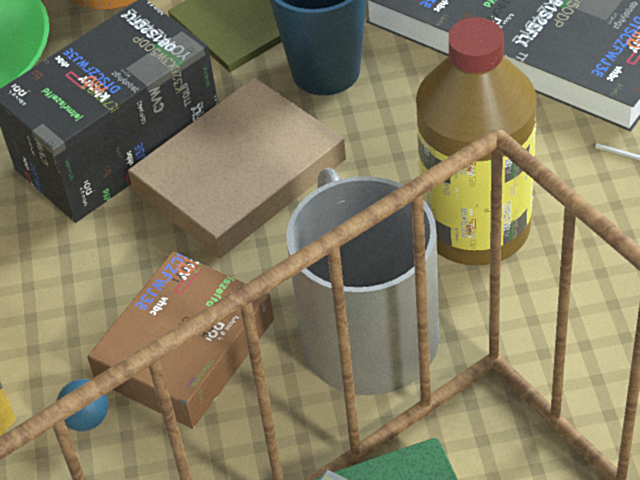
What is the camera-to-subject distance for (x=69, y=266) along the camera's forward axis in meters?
0.98

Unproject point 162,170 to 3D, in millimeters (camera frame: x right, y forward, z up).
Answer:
(-99, 993, 44)

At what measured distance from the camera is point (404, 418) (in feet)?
2.87

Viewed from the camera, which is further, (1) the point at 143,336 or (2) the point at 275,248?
(2) the point at 275,248

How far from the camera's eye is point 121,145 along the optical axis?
0.99 metres

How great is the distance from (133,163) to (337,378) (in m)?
0.21

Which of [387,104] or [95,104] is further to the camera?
[387,104]

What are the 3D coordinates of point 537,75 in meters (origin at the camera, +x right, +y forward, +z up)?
(0.142, 1.029, 0.108)

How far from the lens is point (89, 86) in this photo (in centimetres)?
97.5

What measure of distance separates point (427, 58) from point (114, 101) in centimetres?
22.7

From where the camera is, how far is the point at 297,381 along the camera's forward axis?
2.981ft

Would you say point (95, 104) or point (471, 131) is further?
point (95, 104)

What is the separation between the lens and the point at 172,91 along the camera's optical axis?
992mm

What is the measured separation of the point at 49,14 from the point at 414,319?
1.362 ft

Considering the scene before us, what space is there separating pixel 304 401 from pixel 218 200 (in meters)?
0.15

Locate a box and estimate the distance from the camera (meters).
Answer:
(105, 106), 0.962 meters

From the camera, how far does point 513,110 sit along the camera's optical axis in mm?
868

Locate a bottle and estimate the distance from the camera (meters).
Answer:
(460, 118), 0.866 meters

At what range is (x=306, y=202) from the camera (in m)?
0.87
